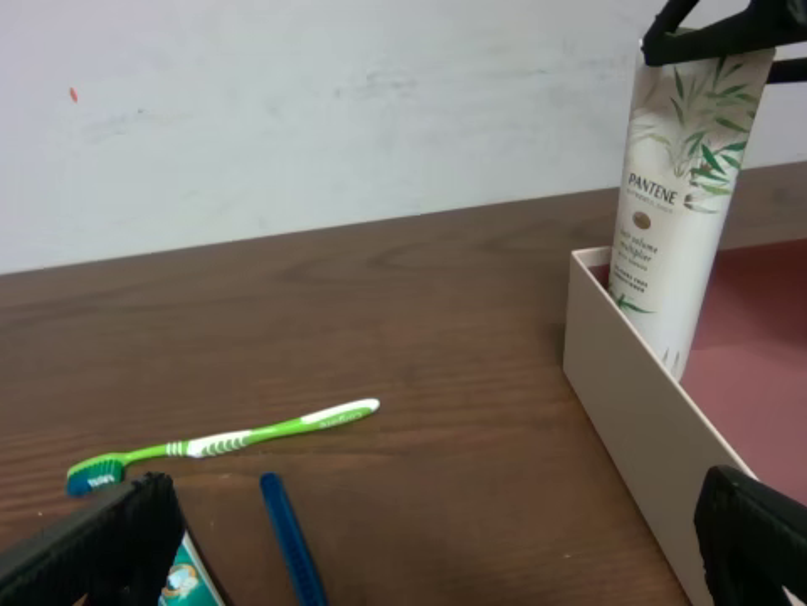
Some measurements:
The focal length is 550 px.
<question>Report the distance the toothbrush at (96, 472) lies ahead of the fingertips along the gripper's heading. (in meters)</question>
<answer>0.168 m from the fingertips.</answer>
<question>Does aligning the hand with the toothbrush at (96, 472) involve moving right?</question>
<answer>no</answer>
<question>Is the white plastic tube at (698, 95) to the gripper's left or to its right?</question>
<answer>Easy: right.</answer>
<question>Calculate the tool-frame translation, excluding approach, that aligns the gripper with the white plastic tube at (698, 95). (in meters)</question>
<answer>It's 0.115 m right and 0.051 m up in the gripper's frame.</answer>
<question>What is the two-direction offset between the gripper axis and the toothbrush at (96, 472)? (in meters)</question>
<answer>To line the gripper up with the toothbrush at (96, 472) in its own frame, it should move 0.190 m left and 0.153 m down.</answer>
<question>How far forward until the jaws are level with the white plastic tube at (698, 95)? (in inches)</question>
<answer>Around 6.8 in forward.</answer>
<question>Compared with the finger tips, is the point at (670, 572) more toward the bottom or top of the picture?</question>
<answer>The point at (670, 572) is nearer the bottom of the picture than the finger tips.</answer>
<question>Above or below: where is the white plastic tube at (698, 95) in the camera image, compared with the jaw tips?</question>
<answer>In the camera image, the white plastic tube at (698, 95) is above the jaw tips.</answer>
